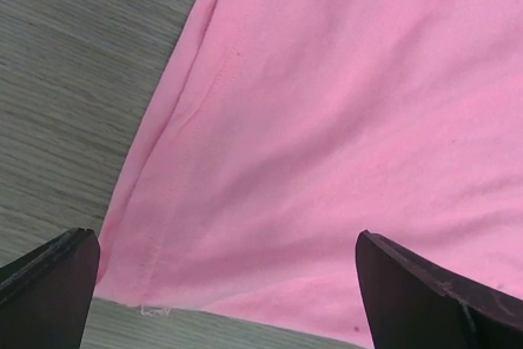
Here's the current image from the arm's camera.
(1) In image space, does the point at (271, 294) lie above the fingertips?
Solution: No.
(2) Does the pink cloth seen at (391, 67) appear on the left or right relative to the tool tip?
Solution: From what I can see, right.
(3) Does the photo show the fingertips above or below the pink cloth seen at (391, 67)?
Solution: The fingertips appear below the pink cloth seen at (391, 67) in the photo.
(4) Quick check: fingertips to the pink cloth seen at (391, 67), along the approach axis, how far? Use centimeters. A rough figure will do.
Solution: Something like 12 cm.
